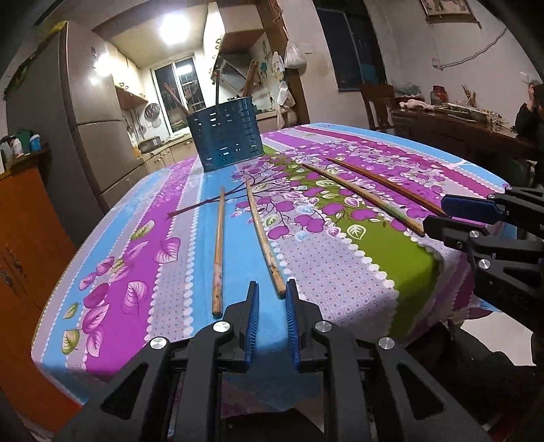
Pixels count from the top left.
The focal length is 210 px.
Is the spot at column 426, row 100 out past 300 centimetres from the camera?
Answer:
no
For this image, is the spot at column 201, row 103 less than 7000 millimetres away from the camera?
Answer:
yes
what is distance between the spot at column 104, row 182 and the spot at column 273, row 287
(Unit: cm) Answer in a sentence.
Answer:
A string stretched from the spot at column 104, row 182 to the spot at column 273, row 287 would measure 100.8 centimetres.
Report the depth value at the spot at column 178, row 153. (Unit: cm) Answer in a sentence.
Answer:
From the viewpoint of this photo, the spot at column 178, row 153 is 281.2 centimetres away.
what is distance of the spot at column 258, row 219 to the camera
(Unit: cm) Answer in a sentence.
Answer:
The spot at column 258, row 219 sits 21.7 centimetres from the camera.
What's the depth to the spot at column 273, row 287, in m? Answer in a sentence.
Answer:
Along the camera's viewing axis, the spot at column 273, row 287 is 0.141 metres out.
